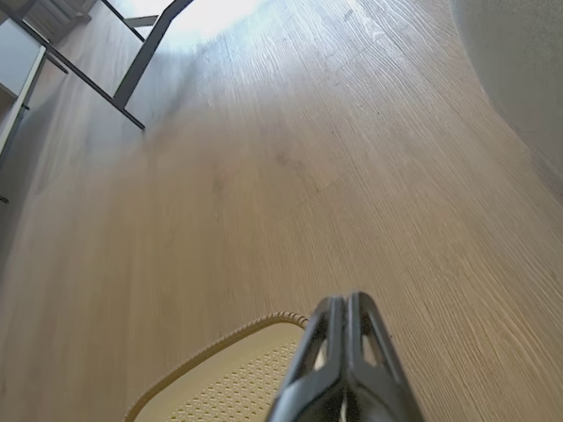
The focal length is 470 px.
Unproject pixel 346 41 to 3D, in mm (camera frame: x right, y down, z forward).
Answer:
(147, -377, 1056)

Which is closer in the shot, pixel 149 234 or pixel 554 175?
pixel 554 175

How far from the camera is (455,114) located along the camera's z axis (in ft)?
2.367

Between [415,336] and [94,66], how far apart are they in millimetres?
2206

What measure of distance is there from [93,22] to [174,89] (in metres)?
1.786

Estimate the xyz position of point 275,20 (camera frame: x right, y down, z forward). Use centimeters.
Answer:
(-1.2, -53.5, 135.4)

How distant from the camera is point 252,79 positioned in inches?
48.82

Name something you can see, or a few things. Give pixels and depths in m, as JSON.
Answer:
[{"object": "dark-legged table", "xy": [175, 8], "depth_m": 1.601}]

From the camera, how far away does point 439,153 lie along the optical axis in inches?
27.42

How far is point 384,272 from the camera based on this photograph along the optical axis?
0.641m

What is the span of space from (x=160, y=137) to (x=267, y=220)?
65.1cm

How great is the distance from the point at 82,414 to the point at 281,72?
85.0cm

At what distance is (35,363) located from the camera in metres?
1.140

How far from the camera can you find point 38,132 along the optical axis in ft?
7.456

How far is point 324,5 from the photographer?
122.5 centimetres

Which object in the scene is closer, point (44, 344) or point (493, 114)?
point (493, 114)

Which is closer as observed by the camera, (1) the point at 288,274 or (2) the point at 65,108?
(1) the point at 288,274

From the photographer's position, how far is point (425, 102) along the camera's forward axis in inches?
30.77
